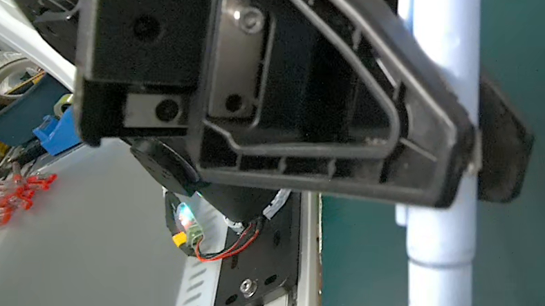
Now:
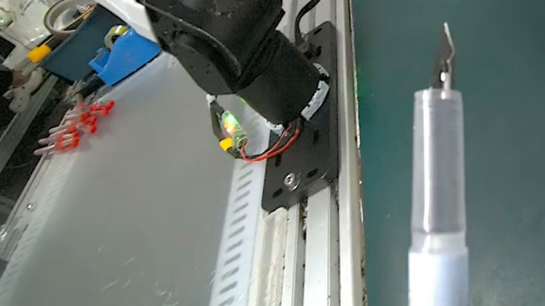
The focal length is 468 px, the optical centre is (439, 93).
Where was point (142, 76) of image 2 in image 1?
[90, 148]
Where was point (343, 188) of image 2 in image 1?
[301, 297]
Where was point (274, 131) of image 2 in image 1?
[232, 229]
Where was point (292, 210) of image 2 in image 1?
out of view
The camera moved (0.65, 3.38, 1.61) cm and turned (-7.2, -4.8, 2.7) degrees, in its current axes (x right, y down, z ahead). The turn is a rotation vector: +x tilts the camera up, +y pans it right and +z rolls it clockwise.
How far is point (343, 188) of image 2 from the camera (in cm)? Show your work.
In image 1: (301, 297)
Lens distortion: small, but non-square pixels can throw off triangulation
Depth by eye: about 34.8 cm
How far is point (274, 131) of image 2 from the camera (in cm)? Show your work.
In image 1: (232, 229)
Lens distortion: small, but non-square pixels can throw off triangulation
Depth by eye: about 41.4 cm
